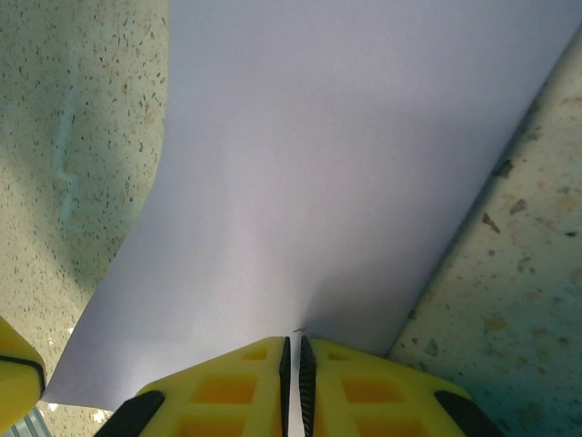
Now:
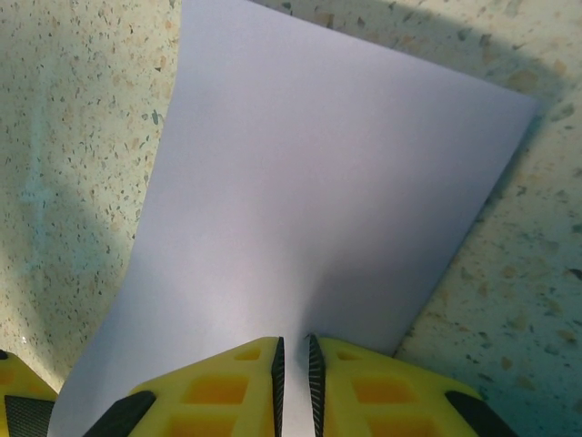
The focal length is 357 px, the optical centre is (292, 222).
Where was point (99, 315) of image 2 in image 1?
[130, 225]
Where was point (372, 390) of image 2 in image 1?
on the gripper
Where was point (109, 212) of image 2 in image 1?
[144, 104]
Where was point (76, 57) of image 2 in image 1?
out of view
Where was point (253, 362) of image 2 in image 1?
on the gripper
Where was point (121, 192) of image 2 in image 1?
[158, 76]
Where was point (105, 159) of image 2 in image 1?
[141, 45]
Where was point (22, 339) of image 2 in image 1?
[48, 274]
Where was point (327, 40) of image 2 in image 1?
out of view
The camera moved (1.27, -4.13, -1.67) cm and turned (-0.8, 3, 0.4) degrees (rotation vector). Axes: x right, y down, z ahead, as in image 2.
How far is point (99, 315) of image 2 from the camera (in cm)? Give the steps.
Same point in image 1: (130, 225)
Lens distortion: small
With the camera's turn undone = (130, 225) rotated by (0.8, -3, -0.4) degrees = (107, 221)
Parallax in y = 221 − 315 = -94 px
Pixels from centre = 221 − 222 = -1 px
Depth = (focal length × move down − pixels from centre × move ahead) ÷ parallax = (357 × (-4.13) − (-1) × (-1.67)) ÷ (-94) = (-1474.41 − 1.67) ÷ (-94) = -1476.08 ÷ (-94) = 15.7 cm
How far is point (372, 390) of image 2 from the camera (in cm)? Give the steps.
Same point in image 1: it moves with the camera, so can't triangulate
Depth by eye ≈ 7.0 cm
